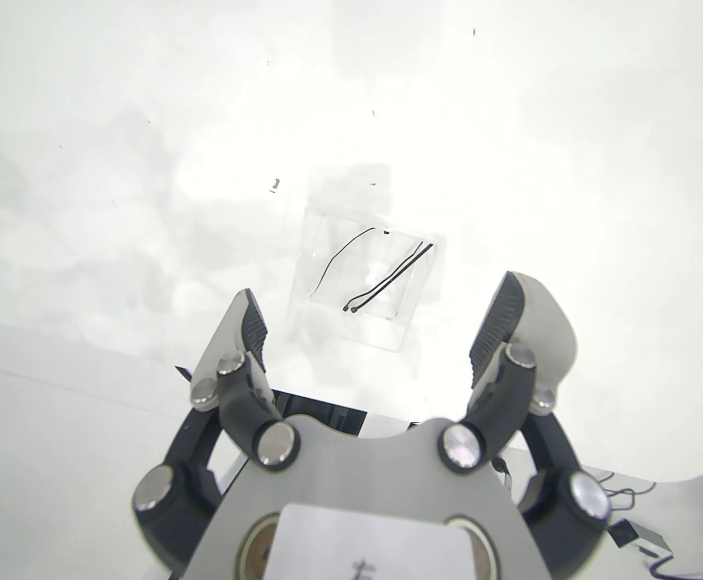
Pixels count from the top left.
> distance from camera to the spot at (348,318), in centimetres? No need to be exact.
23 cm
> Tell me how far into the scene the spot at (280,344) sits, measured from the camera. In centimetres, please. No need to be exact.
24 cm
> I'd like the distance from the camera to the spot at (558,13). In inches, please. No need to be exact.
6 in
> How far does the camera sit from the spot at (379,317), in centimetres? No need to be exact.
23 cm
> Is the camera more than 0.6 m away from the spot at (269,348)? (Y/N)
N
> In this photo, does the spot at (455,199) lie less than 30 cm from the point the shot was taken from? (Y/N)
Y
